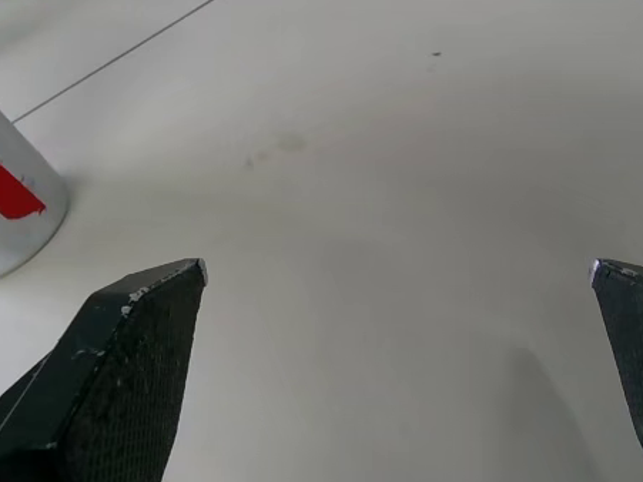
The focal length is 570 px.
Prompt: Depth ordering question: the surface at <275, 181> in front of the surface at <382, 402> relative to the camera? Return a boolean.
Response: false

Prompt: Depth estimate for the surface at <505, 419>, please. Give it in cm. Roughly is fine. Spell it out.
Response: ten centimetres

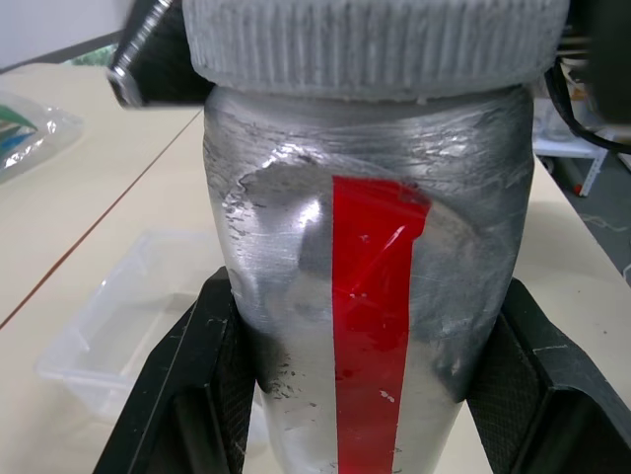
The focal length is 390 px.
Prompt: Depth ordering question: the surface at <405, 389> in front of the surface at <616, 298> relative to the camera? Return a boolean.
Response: true

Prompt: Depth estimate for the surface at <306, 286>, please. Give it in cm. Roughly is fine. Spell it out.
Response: six centimetres

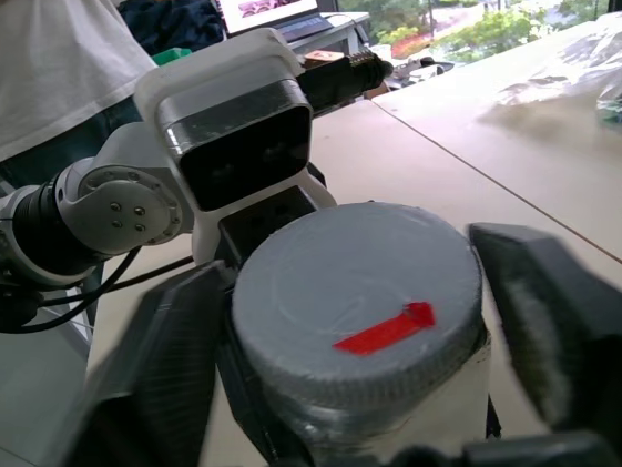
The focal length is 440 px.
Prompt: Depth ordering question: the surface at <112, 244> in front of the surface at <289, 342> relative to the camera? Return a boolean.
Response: false

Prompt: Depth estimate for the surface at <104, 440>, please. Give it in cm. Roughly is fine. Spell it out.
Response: seven centimetres

